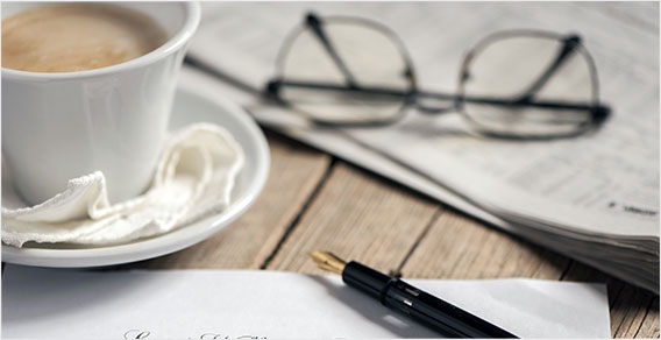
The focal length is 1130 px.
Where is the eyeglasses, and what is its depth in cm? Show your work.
Position in the image: (483, 91)
Edge pixels: (278, 68), (597, 93)
Apparent size = √((597 − 278)² + (93 − 68)²) = 320 px
Real size ≈ 12.8 cm
Depth = focal length × real size / apparent size = 1130 × 12.8 / 320 = 45.2 cm
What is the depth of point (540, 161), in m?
0.416
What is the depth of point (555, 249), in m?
0.379
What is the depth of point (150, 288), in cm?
35.9
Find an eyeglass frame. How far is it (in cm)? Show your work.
Position in the image: (457, 97)
Edge pixels: (276, 64), (609, 108)
Apparent size = √((609 − 276)² + (108 − 64)²) = 336 px
Real size ≈ 13.3 cm
Depth = focal length × real size / apparent size = 1130 × 13.3 / 336 = 44.7 cm
